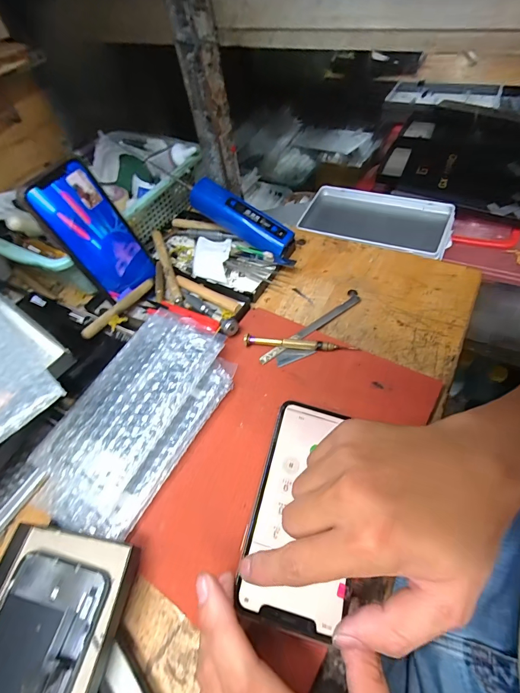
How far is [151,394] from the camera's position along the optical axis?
303 millimetres

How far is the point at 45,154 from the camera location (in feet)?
1.537

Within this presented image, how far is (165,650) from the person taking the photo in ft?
0.764

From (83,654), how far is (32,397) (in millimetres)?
160

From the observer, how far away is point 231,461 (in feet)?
0.966

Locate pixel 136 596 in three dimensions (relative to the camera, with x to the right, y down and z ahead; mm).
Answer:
(-86, 176, 252)

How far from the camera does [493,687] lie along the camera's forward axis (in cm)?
29.9

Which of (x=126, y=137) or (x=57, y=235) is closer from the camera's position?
(x=57, y=235)

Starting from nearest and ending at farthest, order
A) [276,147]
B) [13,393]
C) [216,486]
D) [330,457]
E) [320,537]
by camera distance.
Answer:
[320,537] → [330,457] → [13,393] → [216,486] → [276,147]

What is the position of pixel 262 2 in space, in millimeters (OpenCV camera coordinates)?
(2, -275, 287)

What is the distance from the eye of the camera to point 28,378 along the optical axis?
0.252 metres

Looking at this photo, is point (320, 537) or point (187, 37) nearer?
point (320, 537)

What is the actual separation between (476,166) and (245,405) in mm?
421

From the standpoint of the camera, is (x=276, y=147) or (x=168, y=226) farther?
(x=276, y=147)

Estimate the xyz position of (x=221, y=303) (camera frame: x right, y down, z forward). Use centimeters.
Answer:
(-4.1, -4.6, 38.1)

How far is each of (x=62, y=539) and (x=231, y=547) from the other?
4.72 inches

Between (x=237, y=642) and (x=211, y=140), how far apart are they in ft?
1.375

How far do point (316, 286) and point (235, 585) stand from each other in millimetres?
289

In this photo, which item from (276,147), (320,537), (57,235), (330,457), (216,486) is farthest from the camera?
(276,147)

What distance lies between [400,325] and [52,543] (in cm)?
34.5

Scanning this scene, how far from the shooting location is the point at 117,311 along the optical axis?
0.381m

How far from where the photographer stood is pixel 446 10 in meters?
0.245

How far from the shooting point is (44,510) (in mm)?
279
